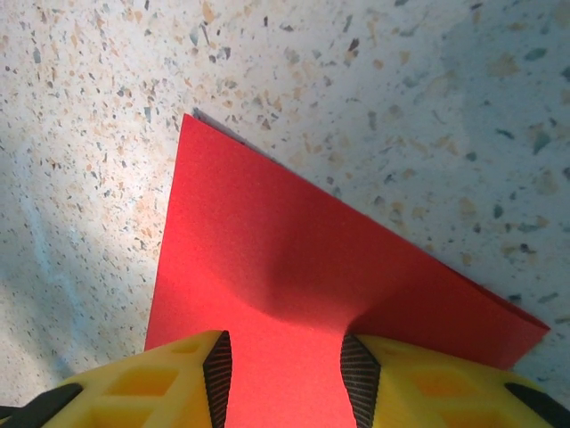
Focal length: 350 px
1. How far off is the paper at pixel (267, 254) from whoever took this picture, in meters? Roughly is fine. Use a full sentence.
The paper at pixel (267, 254) sits 0.09 m from the camera.
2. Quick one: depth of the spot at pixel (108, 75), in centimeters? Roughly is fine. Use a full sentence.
The spot at pixel (108, 75) has a depth from the camera of 10 cm.
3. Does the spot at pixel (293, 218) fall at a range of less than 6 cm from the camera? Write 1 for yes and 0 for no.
0
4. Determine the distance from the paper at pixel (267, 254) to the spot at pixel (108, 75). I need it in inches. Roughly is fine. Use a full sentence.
The estimated distance from the spot at pixel (108, 75) to the paper at pixel (267, 254) is 3 in.
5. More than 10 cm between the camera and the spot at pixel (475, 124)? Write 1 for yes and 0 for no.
0
